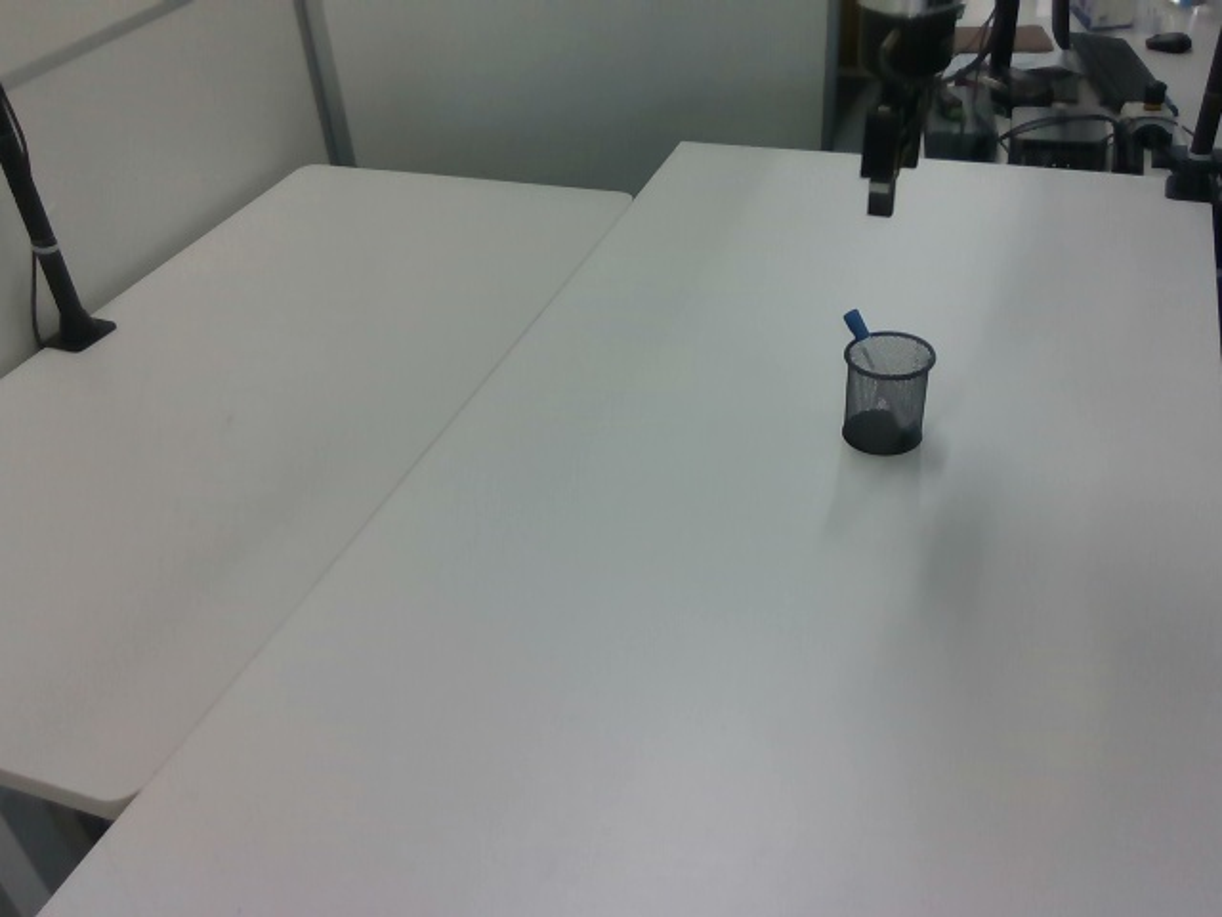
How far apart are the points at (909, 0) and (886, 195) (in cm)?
15.9
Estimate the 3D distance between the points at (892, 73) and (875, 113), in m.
0.036
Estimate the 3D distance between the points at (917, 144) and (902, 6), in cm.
17.6
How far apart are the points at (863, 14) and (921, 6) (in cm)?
5.8
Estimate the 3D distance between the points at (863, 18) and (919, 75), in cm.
6.3
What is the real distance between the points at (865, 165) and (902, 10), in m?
0.120
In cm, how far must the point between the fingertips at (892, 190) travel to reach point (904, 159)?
4.5
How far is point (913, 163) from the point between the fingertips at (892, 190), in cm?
4.5
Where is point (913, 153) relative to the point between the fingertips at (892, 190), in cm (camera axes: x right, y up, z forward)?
2.3, 3.7, 1.8
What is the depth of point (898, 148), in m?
0.961
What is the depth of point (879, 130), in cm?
93.0
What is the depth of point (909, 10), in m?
0.888
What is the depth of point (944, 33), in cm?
91.4
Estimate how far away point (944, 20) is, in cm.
90.9
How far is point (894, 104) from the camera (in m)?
0.939
